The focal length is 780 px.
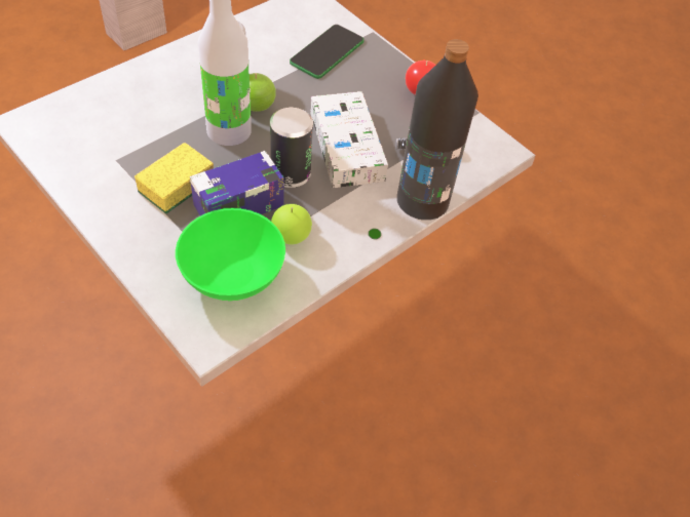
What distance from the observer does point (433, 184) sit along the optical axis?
1185 millimetres

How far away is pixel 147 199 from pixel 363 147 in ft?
1.180

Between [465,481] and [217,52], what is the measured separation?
108.3 centimetres

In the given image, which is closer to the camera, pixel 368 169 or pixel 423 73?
pixel 368 169

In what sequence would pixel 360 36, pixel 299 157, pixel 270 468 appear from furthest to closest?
1. pixel 270 468
2. pixel 360 36
3. pixel 299 157

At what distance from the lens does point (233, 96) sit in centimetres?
123.9

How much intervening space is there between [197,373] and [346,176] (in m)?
0.408

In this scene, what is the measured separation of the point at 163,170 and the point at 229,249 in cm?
17.2

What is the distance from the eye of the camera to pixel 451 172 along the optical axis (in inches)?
46.29

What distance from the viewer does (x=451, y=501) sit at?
66.80 inches

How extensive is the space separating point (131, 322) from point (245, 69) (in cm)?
90.7

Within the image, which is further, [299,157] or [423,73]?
[423,73]

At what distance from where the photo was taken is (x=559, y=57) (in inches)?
104.54

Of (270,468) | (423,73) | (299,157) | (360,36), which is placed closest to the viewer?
(299,157)

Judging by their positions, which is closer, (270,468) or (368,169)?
(368,169)

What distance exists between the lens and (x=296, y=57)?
145.9 centimetres

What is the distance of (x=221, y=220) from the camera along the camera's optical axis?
1.169 metres

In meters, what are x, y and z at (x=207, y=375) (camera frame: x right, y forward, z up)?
(-0.188, 1.070, -0.162)

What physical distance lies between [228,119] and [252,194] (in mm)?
164

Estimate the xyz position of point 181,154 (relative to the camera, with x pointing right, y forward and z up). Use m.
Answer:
(-0.263, 1.250, 0.167)

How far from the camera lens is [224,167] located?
1.199 m

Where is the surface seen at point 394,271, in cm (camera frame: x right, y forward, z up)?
(13.2, 206.1, -3.4)

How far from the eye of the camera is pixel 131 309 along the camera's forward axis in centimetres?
193.5
